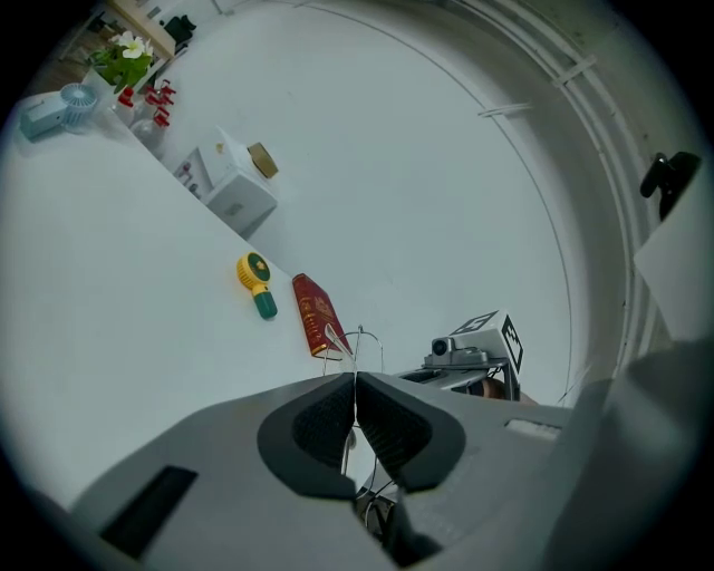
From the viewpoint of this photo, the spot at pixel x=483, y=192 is 0.663 m away.
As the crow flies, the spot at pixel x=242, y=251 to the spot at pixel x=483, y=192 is 1.039 m.
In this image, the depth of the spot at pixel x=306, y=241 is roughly 0.696 m.
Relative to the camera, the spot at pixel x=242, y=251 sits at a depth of 0.367 m.
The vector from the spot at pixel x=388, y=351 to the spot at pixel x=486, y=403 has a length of 0.747 m.
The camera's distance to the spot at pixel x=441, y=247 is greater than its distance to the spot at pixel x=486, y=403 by 0.647 m.
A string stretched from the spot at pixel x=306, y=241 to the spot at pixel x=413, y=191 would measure 0.521 m.
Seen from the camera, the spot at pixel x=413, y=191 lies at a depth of 0.668 m.
